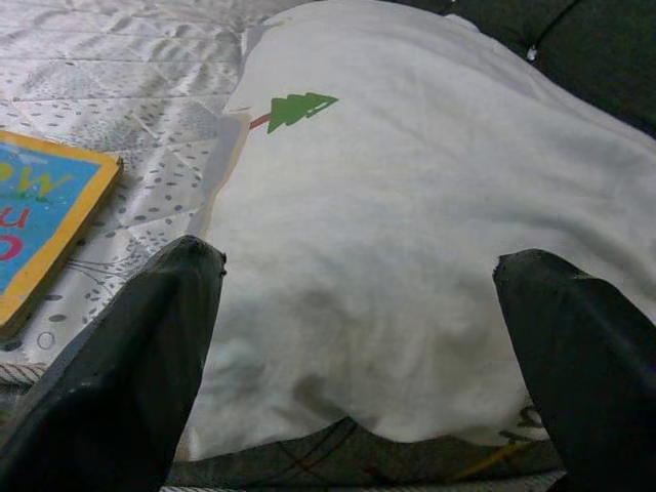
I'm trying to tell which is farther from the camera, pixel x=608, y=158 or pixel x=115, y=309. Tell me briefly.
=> Probably pixel x=608, y=158.
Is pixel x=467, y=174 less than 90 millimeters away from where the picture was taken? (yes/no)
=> no
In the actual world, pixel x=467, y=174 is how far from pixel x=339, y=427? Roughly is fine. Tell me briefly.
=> Roughly 164 millimeters.
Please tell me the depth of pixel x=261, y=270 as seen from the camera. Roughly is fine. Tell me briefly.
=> Roughly 205 millimeters from the viewpoint.
